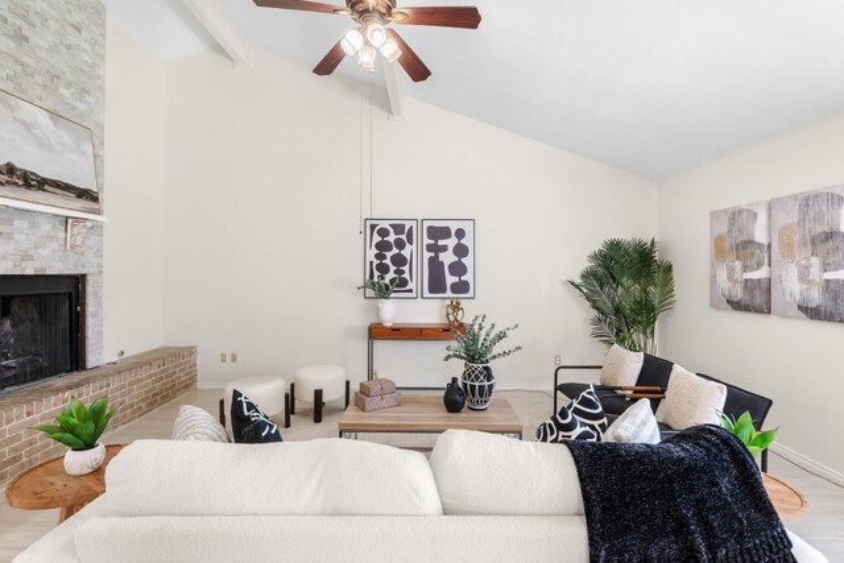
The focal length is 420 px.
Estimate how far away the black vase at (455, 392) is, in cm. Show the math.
Edges: (454, 376), (454, 413)
True size ≈ 23.2 cm
Size in the image = 413 - 376 = 37 px
Depth = focal length · true size / size in the image = 420 · 23.2 / 37 = 263.4 cm
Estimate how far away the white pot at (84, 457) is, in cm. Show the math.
Edges: (63, 465), (105, 455)
True size ≈ 17.1 cm
Size in the image = √((105 - 63)² + (465 - 455)²) = 43 px
Depth = focal length · true size / size in the image = 420 · 17.1 / 43 = 167.0 cm
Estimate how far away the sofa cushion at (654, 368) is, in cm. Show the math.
Edges: (649, 354), (640, 386)
True size ≈ 25.1 cm
Size in the image = √((649 - 640)² + (386 - 354)²) = 33 px
Depth = focal length · true size / size in the image = 420 · 25.1 / 33 = 319.5 cm
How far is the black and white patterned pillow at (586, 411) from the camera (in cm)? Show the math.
Edges: (573, 398), (605, 433)
True size ≈ 18.1 cm
Size in the image = √((605 - 573)² + (433 - 398)²) = 47 px
Depth = focal length · true size / size in the image = 420 · 18.1 / 47 = 161.7 cm
